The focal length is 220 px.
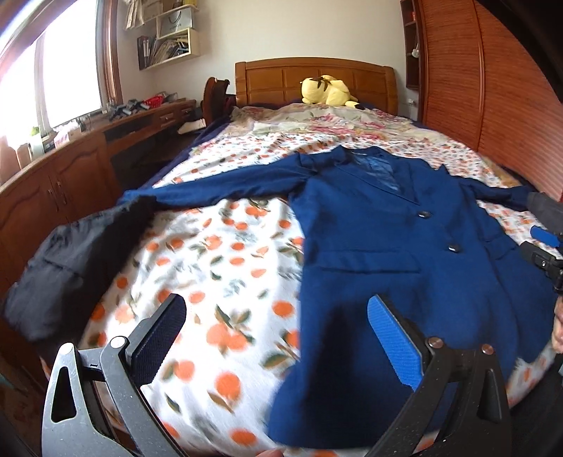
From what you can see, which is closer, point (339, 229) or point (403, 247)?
point (403, 247)

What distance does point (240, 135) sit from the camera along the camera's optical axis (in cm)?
85.6

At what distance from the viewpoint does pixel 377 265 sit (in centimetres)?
21.1

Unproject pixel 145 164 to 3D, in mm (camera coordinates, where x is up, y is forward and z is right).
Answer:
(417, 1054, -766)

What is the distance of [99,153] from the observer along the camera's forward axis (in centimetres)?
68.8

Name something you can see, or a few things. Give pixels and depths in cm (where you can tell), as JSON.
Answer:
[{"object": "black garment", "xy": [67, 252]}, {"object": "orange-print sheet", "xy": [217, 267], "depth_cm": 24.6}]

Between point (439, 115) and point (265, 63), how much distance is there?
141.9 cm

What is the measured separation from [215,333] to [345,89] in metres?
1.688

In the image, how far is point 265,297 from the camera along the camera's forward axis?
0.201 m

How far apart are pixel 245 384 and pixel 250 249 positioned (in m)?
0.170

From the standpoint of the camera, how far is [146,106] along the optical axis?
1.121 metres

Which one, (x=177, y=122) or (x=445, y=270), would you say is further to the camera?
(x=177, y=122)

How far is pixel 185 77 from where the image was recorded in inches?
58.06

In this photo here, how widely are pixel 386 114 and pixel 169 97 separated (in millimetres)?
1915

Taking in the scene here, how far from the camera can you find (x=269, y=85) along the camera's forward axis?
146.8 cm

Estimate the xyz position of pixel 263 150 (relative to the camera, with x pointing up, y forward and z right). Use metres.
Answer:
(0.257, 0.616, -0.040)

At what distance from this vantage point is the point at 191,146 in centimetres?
81.9

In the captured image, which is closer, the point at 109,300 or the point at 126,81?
the point at 109,300
